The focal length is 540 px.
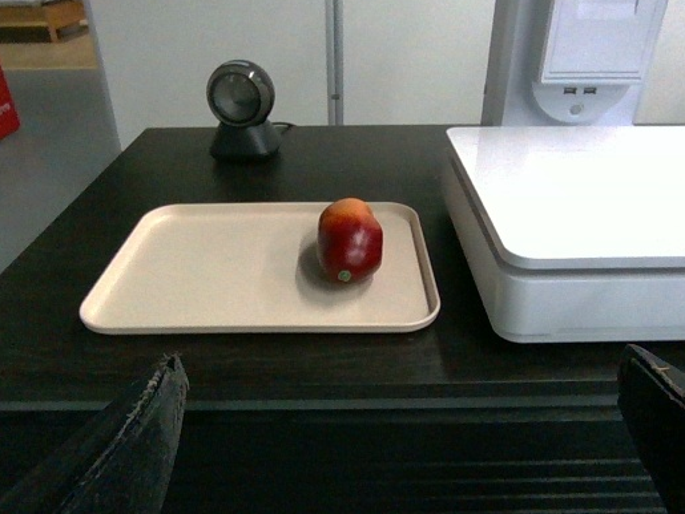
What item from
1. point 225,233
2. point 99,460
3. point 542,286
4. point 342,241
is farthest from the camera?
point 225,233

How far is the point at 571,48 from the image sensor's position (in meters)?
0.591

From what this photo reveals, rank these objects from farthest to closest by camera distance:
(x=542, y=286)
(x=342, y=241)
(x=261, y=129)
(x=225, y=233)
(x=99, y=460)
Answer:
(x=261, y=129) → (x=225, y=233) → (x=342, y=241) → (x=542, y=286) → (x=99, y=460)

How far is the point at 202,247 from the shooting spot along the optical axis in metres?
0.553

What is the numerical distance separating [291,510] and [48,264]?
0.336 metres

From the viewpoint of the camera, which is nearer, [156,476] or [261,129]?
[156,476]

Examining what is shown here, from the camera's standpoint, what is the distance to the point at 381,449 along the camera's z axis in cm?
40.5

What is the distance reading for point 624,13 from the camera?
57.2cm

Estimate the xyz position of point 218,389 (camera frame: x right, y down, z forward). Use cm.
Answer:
(-9.0, 9.8, 39.5)

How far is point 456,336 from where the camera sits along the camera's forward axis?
0.432 meters

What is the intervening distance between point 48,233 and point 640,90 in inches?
28.71

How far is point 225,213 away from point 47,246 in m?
0.189

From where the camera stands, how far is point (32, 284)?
0.507m

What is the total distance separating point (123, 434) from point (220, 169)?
0.691m

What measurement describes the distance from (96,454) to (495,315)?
0.362 m

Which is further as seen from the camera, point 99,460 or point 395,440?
point 395,440

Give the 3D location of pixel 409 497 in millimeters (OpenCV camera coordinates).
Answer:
(54, 194, 430)

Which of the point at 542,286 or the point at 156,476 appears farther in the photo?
the point at 542,286

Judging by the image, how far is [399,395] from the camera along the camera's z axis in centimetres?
39.4

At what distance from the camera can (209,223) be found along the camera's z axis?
1.971 feet

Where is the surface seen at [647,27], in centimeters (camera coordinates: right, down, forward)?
(33.8, -25.6, 57.9)

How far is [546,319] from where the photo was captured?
15.25 inches

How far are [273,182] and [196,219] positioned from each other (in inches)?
5.11
